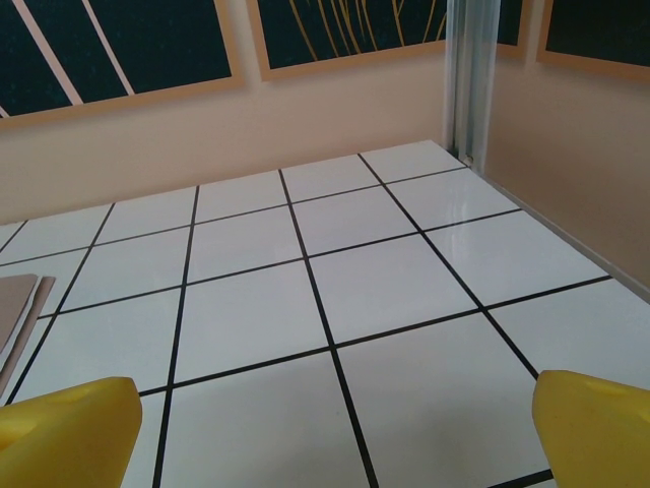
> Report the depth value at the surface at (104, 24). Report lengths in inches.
15.4 in.
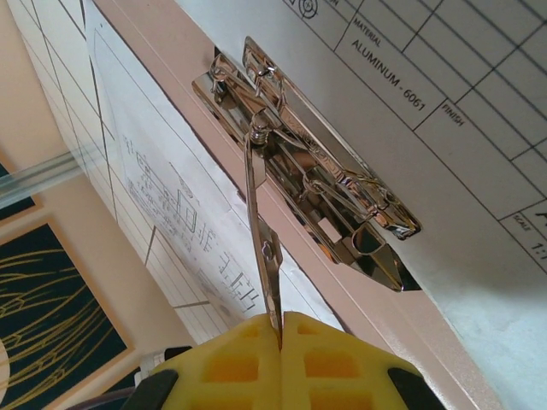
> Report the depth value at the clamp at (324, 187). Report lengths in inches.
4.0 in.
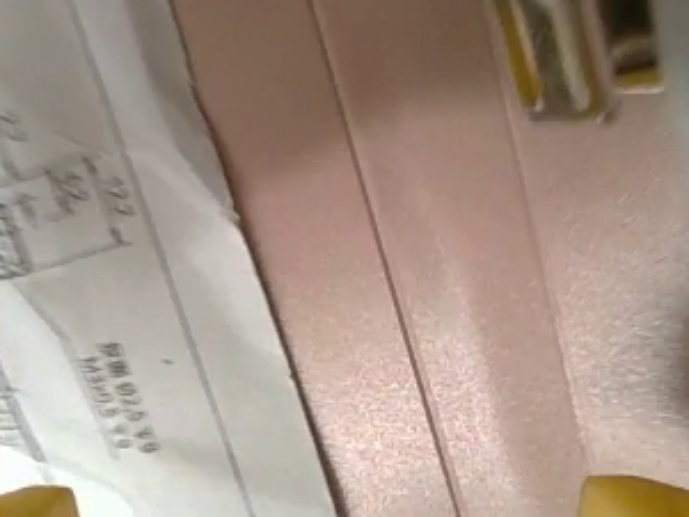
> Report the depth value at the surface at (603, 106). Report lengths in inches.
3.4 in.
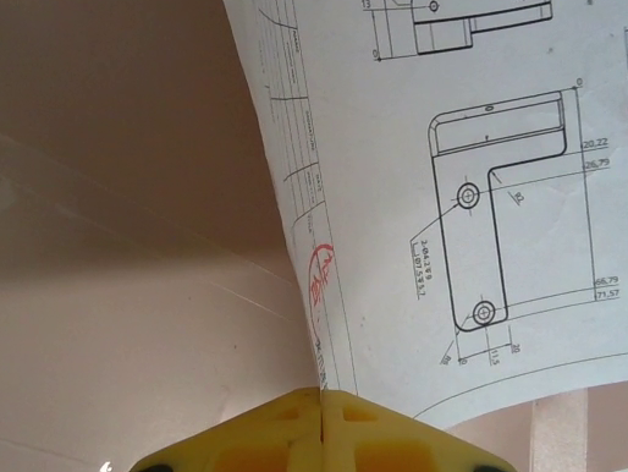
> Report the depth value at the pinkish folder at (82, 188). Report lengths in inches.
5.1 in.
